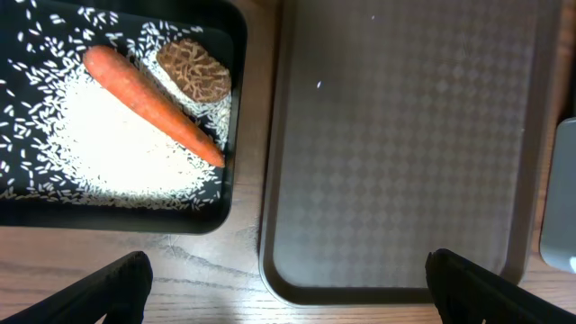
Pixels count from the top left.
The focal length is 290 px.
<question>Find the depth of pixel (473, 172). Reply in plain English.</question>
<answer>Pixel (473, 172) is at a depth of 319 millimeters.</answer>
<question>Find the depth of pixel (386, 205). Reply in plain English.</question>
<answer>Pixel (386, 205) is at a depth of 302 millimeters.</answer>
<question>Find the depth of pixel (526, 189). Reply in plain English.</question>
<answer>Pixel (526, 189) is at a depth of 329 millimeters.</answer>
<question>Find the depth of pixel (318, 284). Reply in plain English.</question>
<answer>Pixel (318, 284) is at a depth of 294 millimeters.</answer>
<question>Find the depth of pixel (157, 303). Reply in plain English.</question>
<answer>Pixel (157, 303) is at a depth of 268 millimeters.</answer>
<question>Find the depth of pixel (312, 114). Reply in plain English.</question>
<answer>Pixel (312, 114) is at a depth of 282 millimeters.</answer>
